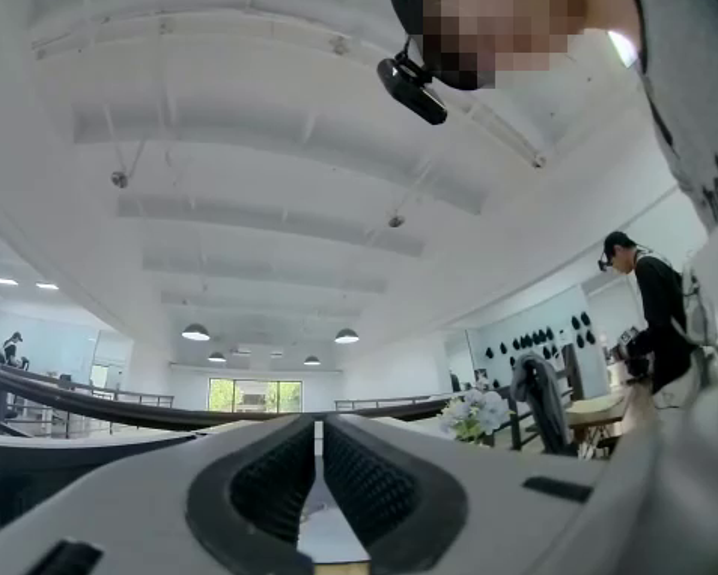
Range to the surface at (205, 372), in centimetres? 533.9 centimetres.
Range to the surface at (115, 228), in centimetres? 238.2 centimetres.
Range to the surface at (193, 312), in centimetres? 496.1 centimetres.
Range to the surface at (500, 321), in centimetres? 476.7 centimetres.
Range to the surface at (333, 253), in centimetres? 425.1 centimetres.
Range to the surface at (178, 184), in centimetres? 234.5 centimetres.
